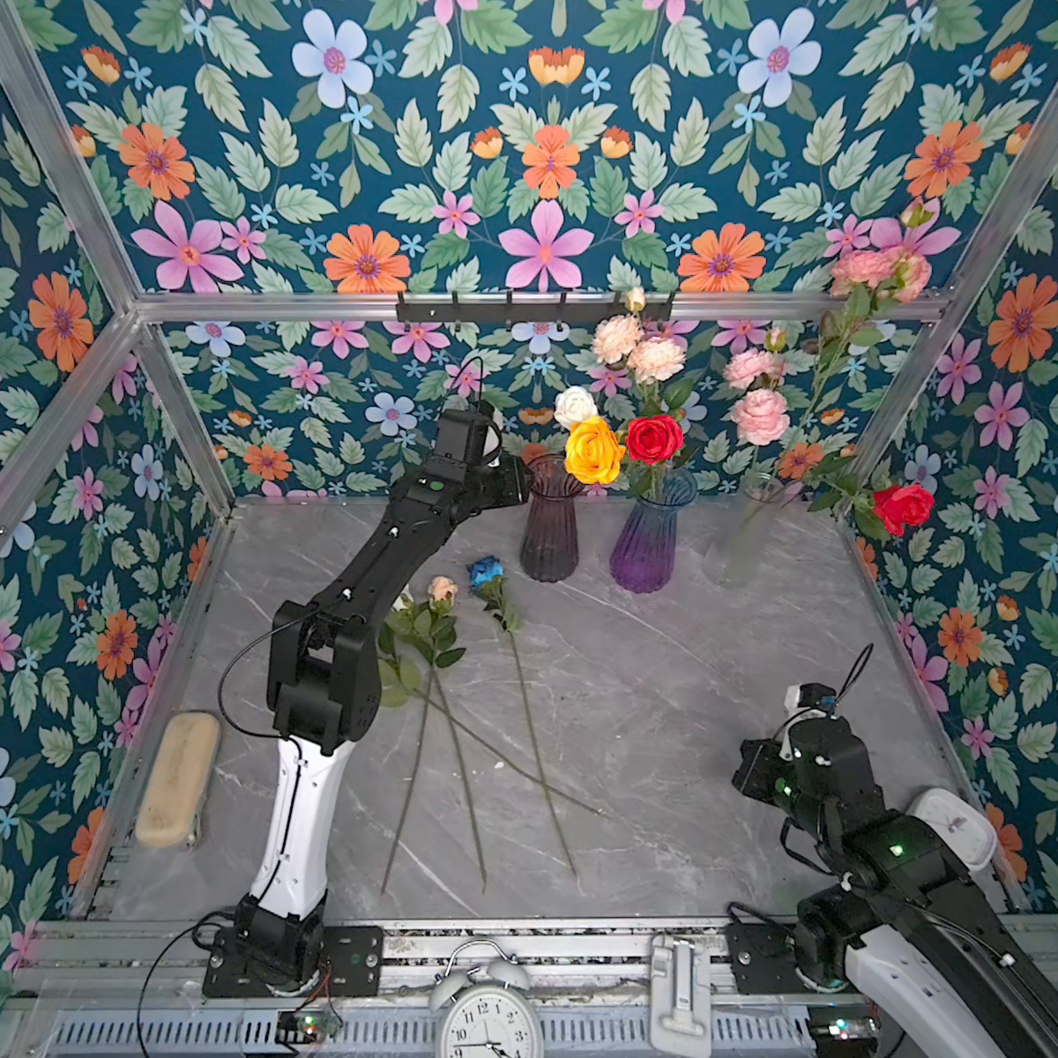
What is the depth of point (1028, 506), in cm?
83.1
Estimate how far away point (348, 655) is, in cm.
57.0
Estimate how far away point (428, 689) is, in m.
0.974
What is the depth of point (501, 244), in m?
0.889
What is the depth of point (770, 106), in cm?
76.1
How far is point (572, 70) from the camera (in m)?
0.731
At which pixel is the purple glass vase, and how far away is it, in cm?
(644, 553), 102.0 cm
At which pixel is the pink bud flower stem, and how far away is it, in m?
(901, 267), 0.858 m
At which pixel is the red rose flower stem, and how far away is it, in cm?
(886, 513), 71.5 cm
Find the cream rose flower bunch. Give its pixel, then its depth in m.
(625, 339), 0.880 m
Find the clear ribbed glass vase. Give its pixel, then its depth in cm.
(748, 537), 102.7 cm
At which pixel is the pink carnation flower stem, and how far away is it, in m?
(761, 409), 0.874 m
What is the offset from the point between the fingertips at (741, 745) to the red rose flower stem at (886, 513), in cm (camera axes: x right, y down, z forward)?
12.0, -28.9, -11.1
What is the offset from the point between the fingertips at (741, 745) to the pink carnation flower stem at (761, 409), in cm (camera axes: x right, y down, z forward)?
4.6, -44.1, 4.8
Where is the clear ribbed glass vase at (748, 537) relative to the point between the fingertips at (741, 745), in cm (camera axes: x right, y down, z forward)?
8.7, -27.3, 20.1
